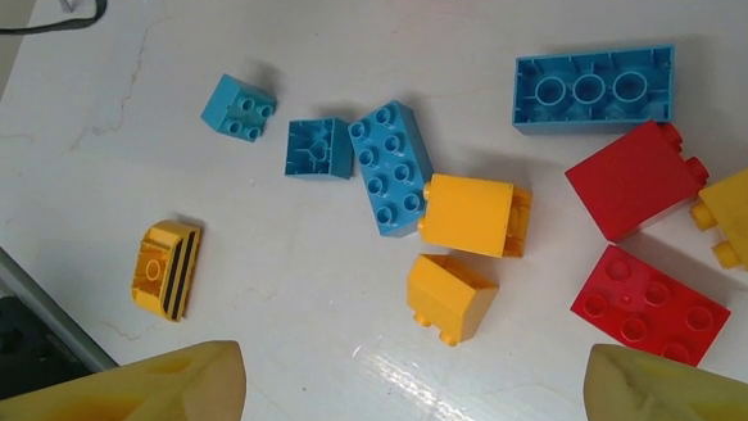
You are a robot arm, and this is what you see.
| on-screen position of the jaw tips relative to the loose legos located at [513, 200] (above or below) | below |
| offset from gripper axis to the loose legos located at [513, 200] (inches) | right by 1.8, down by 1.4 |
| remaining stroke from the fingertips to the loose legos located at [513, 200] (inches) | 5.3 |
